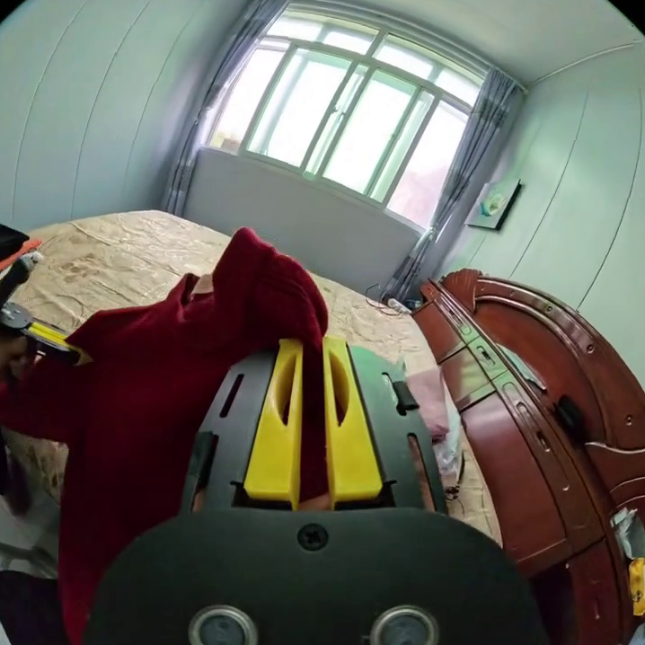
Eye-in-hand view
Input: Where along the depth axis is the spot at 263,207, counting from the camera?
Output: 220 cm
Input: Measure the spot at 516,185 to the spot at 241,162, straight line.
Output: 232 cm
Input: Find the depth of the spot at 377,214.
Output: 215 cm
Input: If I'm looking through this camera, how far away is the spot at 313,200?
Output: 216 cm
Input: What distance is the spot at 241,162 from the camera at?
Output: 206 cm
